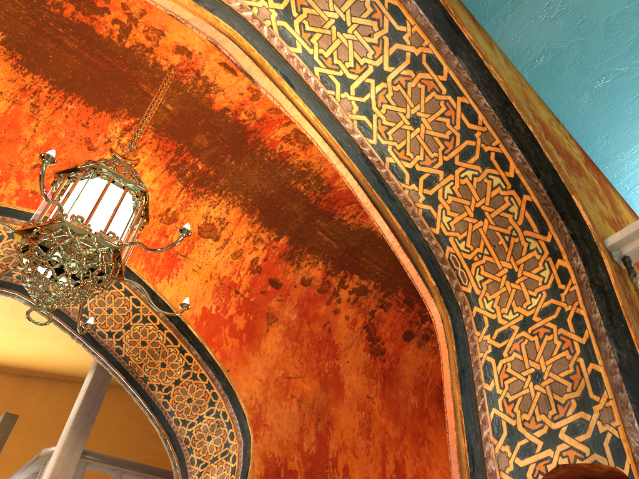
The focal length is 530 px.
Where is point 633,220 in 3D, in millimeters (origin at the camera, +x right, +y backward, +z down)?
(2474, -3848, -170)

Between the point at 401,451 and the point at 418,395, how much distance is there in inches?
32.6

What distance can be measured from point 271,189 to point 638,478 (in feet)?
13.4

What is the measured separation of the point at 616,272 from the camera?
98.0 inches

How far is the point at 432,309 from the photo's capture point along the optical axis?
343 cm

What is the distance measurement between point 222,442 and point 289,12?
11.4 ft

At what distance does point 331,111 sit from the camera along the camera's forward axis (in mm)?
3504

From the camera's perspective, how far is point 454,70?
10.1 feet

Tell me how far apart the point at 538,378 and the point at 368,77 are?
2.04 metres

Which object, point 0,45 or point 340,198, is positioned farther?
point 340,198

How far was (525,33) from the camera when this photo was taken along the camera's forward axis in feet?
10.8

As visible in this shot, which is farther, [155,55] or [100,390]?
[100,390]

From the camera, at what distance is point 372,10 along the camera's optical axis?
3145 millimetres

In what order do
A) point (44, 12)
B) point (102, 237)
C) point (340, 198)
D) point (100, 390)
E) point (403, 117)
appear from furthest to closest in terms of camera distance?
1. point (100, 390)
2. point (340, 198)
3. point (44, 12)
4. point (403, 117)
5. point (102, 237)

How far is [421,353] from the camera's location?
6.29 meters

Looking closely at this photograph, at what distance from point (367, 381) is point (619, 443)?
383 cm

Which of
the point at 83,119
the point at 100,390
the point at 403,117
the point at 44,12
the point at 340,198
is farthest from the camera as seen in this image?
the point at 100,390

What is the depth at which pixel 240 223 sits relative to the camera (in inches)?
209

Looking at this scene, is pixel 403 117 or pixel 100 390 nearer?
pixel 403 117

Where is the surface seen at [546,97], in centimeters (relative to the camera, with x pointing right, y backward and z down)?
(155, -356, -101)

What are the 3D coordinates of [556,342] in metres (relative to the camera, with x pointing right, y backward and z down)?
(1.22, -2.55, 0.53)

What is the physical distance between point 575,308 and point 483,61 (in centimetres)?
149

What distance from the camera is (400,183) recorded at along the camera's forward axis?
11.3ft
